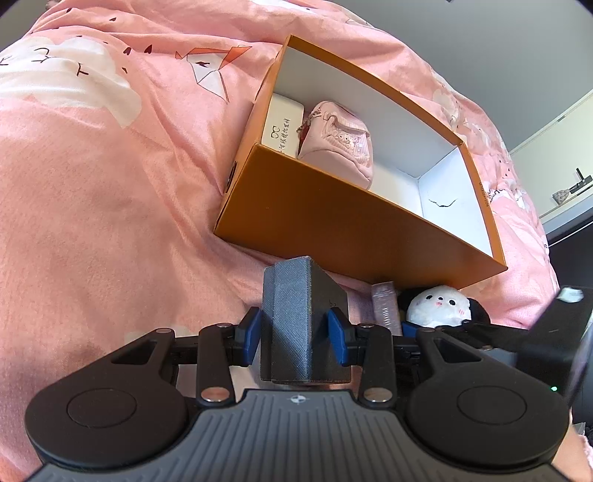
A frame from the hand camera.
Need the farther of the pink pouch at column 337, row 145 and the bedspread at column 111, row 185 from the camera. The pink pouch is deeper.
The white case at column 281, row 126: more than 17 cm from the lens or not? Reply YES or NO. YES
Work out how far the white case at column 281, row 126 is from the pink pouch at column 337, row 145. Roughly 6.8 cm in a straight line.
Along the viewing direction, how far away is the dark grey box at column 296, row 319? The depth is 13.3 cm.
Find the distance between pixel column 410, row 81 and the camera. Maybe 47.6 cm.
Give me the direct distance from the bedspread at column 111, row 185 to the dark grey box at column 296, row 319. Roughly 12.7 cm in a straight line.
